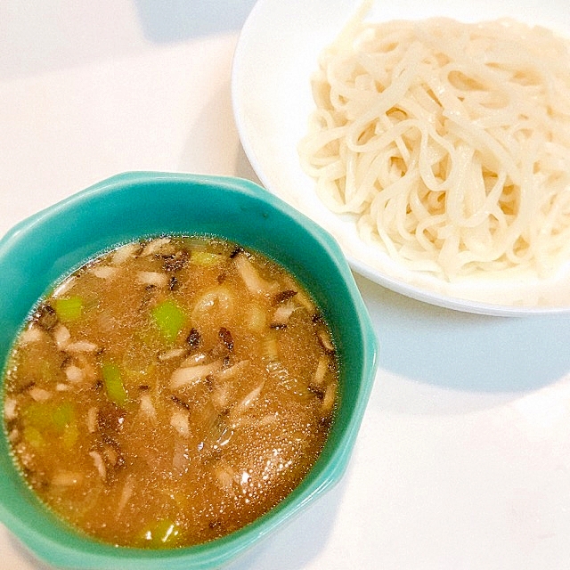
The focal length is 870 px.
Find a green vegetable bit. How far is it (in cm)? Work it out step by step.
Pixel: (114, 383)
Opposite edges: (107, 362), (122, 406)
Apparent size = √((122 − 107)² + (406 − 362)²) = 46 px
Physical size ≈ 1.7 cm
Depth = focal length × physical size / apparent size = 870 × 1.7 / 46 = 32.2 cm
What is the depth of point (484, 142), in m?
0.403
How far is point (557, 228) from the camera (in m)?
0.414
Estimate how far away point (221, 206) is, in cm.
32.6
